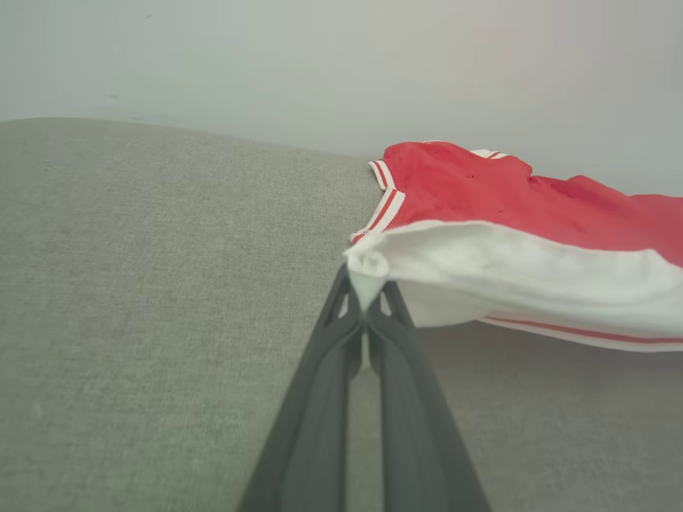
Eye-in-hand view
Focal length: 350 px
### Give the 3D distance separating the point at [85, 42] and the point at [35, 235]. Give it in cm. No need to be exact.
38

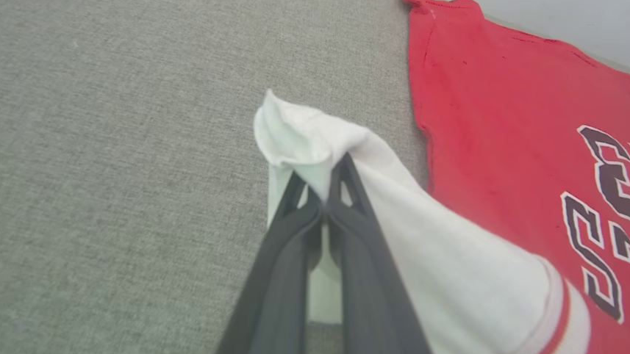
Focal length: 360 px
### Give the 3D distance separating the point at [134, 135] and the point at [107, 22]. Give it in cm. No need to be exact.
10

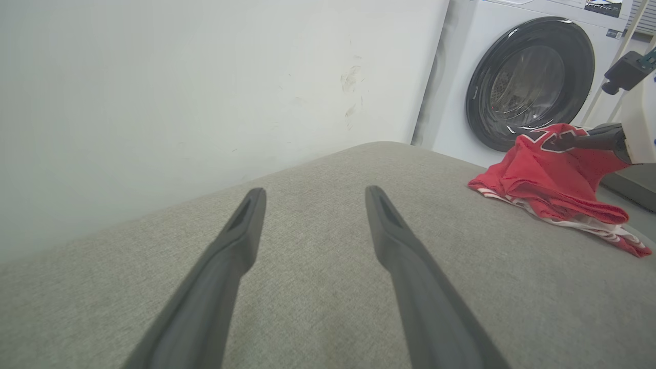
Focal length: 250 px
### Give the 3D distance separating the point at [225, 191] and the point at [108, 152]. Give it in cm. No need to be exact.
19

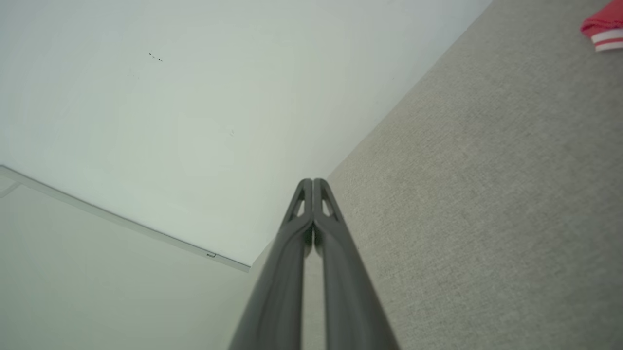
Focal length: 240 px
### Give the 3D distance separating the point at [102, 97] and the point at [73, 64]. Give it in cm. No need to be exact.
10

